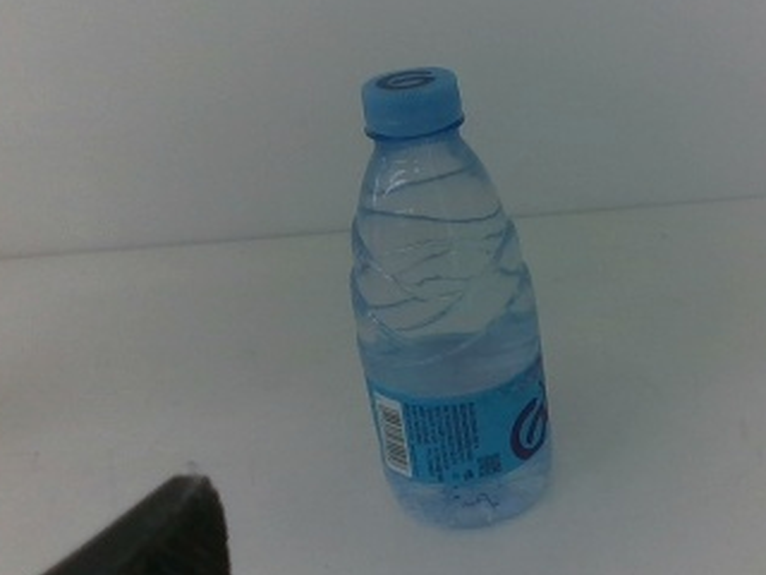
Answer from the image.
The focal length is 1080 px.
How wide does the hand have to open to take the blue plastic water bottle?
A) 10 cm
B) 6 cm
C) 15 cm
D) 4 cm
B)
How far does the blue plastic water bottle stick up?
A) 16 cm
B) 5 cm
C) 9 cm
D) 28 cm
A)
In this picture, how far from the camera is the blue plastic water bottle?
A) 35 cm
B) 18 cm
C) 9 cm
A)
